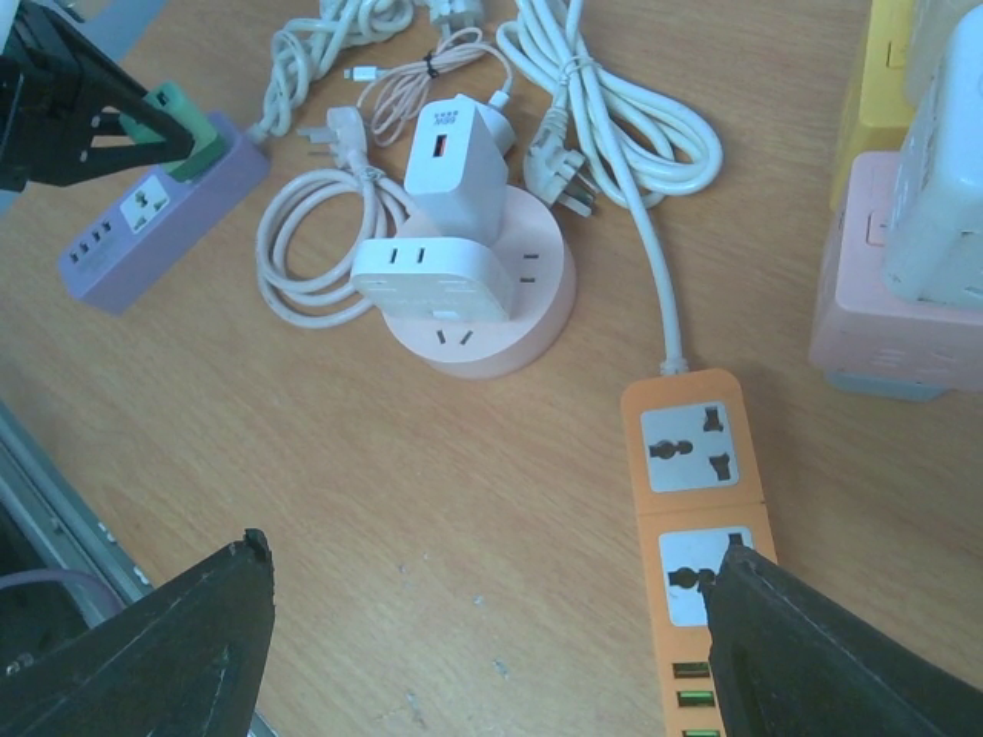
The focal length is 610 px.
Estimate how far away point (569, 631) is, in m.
0.26
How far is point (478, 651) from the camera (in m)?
0.27
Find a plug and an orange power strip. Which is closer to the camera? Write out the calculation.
Plug: pixel (555, 175), depth ≈ 30.1 cm
Orange power strip: pixel (691, 449), depth ≈ 24.1 cm
Comparison: 24.1 < 30.1
Answer: orange power strip
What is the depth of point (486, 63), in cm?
38.2
